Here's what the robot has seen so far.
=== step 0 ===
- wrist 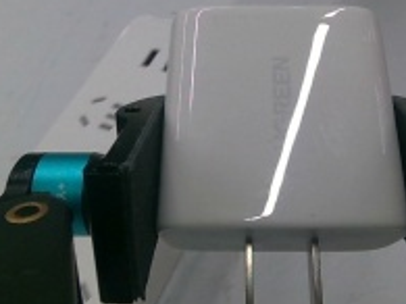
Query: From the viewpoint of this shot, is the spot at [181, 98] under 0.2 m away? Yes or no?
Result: yes
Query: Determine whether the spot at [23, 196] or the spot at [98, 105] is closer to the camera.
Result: the spot at [23, 196]
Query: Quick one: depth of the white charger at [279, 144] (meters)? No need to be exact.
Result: about 0.09 m
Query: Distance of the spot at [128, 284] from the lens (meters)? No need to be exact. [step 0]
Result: about 0.08 m
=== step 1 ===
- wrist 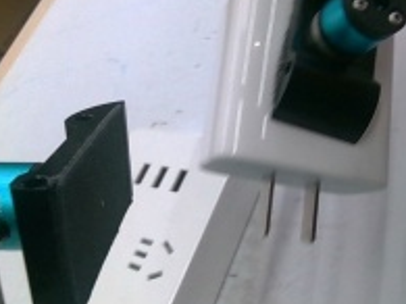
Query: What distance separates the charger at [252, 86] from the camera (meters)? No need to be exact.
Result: about 0.11 m
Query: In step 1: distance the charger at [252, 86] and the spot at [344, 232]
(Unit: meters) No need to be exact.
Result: about 0.12 m
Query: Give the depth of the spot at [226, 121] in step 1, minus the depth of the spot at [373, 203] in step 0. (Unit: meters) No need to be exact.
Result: 0.03 m
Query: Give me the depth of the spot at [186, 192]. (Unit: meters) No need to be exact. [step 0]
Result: about 0.09 m
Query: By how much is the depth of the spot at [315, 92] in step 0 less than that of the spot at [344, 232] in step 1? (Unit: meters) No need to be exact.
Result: 0.11 m
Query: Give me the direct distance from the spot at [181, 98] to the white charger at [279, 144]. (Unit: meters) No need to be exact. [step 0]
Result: about 0.02 m
